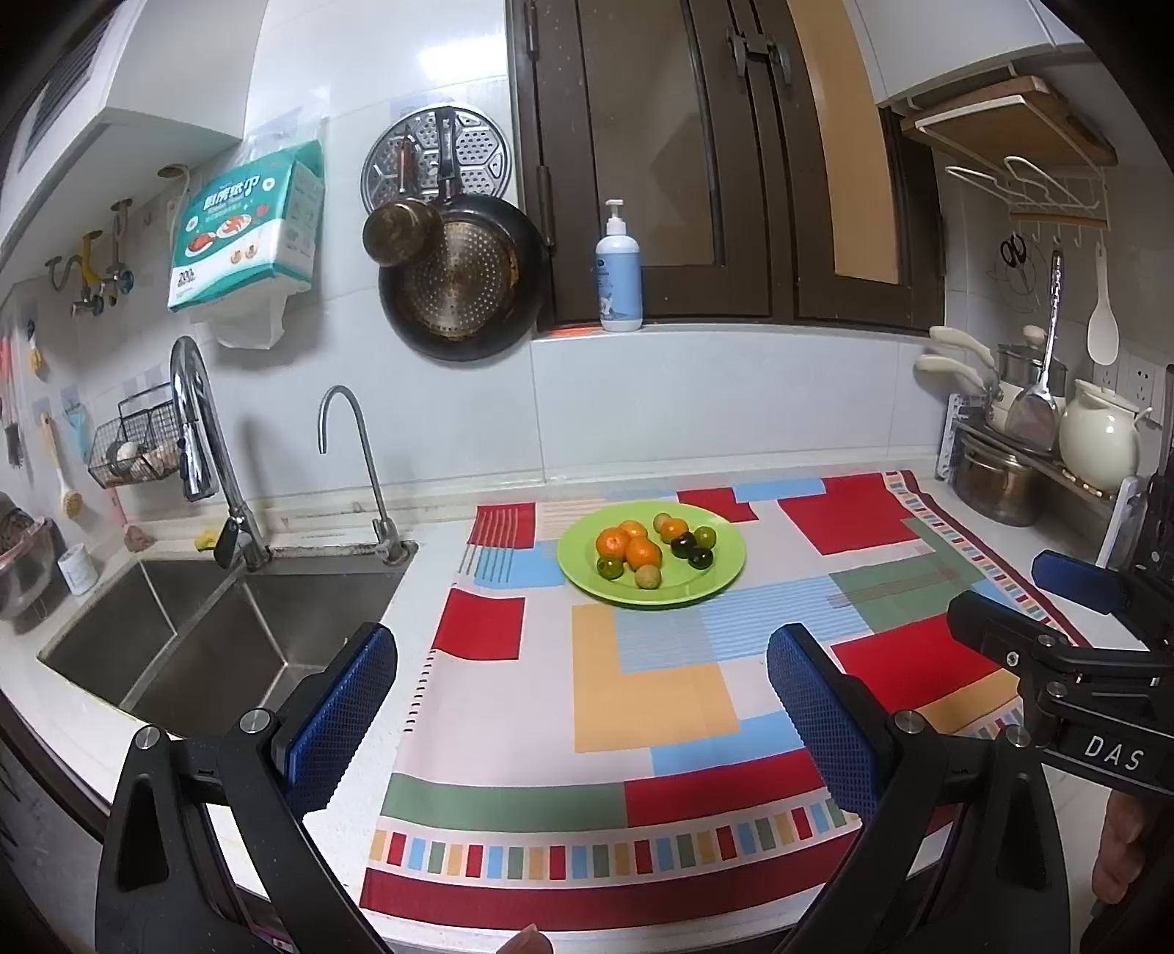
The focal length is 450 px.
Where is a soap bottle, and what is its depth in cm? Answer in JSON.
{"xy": [617, 253], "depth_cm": 52.4}
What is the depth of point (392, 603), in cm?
48.0
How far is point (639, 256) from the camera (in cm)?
53.9
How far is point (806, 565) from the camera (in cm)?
47.9
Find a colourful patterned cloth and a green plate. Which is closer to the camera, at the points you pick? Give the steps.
Colourful patterned cloth: pixel (596, 763), depth ≈ 28.5 cm
Green plate: pixel (682, 584), depth ≈ 45.9 cm
Depths: 28.5 < 45.9
Answer: colourful patterned cloth
